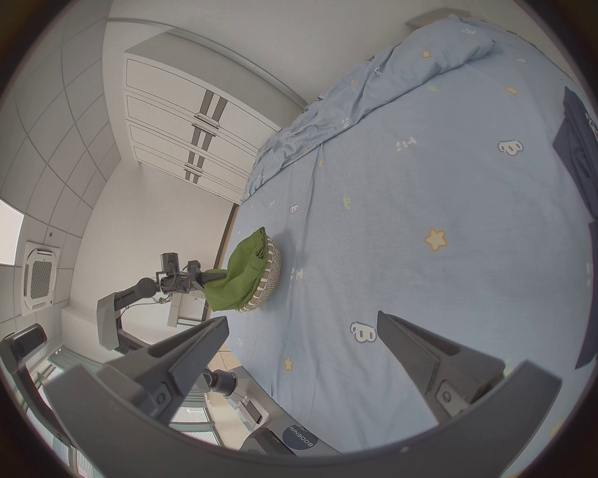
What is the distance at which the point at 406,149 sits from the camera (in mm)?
295

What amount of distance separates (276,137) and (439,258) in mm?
1149

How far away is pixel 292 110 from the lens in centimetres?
122.6

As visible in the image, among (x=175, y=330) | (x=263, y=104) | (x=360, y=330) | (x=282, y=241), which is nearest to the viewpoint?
(x=360, y=330)

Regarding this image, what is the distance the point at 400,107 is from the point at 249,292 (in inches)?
27.43

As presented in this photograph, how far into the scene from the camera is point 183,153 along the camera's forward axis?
4.727 feet

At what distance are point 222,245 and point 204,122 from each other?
2.63m

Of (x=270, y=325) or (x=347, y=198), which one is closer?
(x=347, y=198)

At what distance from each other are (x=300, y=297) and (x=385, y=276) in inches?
8.68

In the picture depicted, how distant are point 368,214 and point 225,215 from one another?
343.5 cm

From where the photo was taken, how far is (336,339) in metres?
0.29

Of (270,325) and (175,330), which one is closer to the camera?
(270,325)

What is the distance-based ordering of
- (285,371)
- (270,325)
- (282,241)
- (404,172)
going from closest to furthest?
(404,172) < (285,371) < (270,325) < (282,241)

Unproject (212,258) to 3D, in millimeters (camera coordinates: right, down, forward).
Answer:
(-1761, 371, 3071)

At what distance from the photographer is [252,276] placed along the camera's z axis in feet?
1.43

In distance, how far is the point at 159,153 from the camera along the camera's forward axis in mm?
1414

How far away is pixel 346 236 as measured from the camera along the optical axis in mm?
360

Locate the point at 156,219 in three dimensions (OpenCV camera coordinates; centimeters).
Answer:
(-258.2, -37.8, 234.1)

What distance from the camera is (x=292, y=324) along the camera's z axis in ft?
1.28

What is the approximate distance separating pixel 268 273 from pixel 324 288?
164 millimetres

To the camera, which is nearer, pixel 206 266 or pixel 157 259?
pixel 157 259

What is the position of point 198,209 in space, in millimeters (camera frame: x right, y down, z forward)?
(-1988, -611, 2877)

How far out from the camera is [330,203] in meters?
0.44
